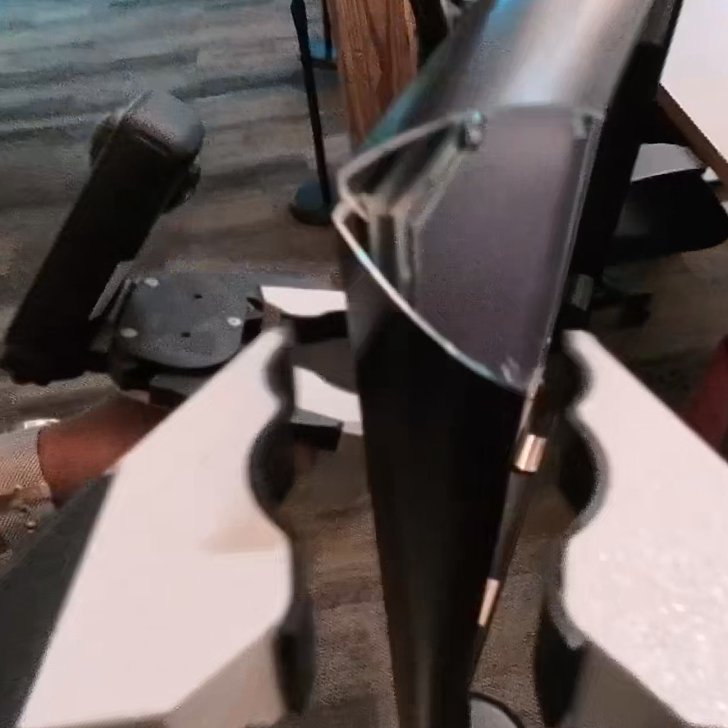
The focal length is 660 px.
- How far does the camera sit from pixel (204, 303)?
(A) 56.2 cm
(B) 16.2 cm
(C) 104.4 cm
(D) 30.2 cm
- D
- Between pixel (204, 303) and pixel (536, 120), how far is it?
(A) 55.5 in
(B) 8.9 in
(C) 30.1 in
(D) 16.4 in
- B
